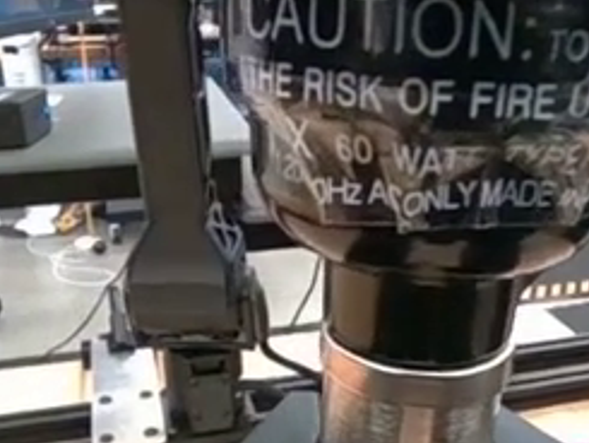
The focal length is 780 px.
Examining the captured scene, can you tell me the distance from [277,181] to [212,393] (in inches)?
15.25

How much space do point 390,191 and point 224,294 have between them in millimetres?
348

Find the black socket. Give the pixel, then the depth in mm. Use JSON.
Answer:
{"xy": [448, 85], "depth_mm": 59}

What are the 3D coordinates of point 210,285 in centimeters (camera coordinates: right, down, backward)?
(-4.3, 3.4, -40.4)

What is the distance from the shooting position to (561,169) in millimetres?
63

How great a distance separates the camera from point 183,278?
0.404 metres

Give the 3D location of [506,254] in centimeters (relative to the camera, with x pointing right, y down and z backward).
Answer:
(1.8, 0.3, -6.5)

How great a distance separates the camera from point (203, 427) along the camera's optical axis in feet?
1.464

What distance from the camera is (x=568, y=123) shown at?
0.061 m

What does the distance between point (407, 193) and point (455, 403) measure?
0.075 ft

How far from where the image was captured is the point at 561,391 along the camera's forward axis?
51.0 cm

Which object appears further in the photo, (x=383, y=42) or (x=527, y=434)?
(x=527, y=434)

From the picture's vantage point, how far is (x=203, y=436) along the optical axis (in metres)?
0.447

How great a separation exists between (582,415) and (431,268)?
1.591 ft

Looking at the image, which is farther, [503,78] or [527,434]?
[527,434]

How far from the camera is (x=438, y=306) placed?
0.229 feet

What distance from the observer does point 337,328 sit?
0.076 m
